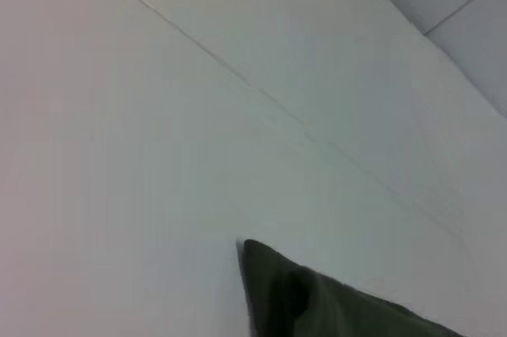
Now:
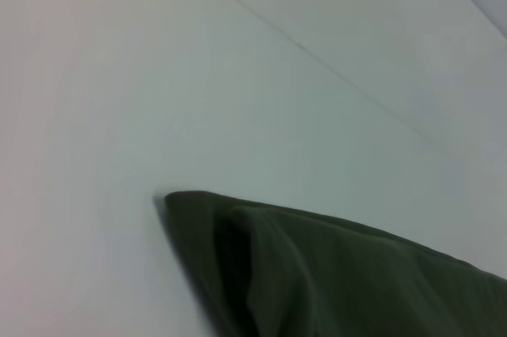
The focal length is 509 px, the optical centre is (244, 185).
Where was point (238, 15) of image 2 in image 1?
[292, 123]
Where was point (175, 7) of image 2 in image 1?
[245, 119]
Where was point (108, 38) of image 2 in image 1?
[200, 150]
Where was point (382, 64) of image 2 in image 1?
[408, 161]
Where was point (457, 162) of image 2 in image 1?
[477, 253]
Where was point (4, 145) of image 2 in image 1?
[137, 240]
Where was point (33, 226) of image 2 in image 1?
[158, 305]
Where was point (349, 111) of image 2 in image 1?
[383, 206]
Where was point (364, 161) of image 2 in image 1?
[397, 252]
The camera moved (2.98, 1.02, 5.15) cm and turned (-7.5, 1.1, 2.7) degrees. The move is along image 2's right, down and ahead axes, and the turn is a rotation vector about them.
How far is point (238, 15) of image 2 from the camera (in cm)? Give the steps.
Match in image 1: (292, 123)
Lens distortion: small
Without the rotation = (292, 123) rotated by (7.5, -1.1, -2.7) degrees = (279, 52)
Shift in x = 279 - 238 = 41 px
Pixels from centre = 279 - 244 = 35 px
Depth = (focal length * move right - pixels from centre * move ahead) / shift = (509 * 2.98 - 35 * 5.15) / 41 = (1516.82 - 180.25) / 41 = 1336.57 / 41 = 32.6 cm
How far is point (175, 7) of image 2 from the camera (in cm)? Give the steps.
Match in image 1: (245, 119)
Lens distortion: small
Without the rotation = (245, 119) rotated by (7.5, -1.1, -2.7) degrees = (230, 50)
Shift in x = 230 - 175 = 55 px
Pixels from centre = 230 - 244 = -14 px
Depth = (focal length * move right - pixels from centre * move ahead) / shift = (509 * 2.98 - (-14) * 5.15) / 55 = (1516.82 - (-72.1)) / 55 = 1588.92 / 55 = 28.9 cm
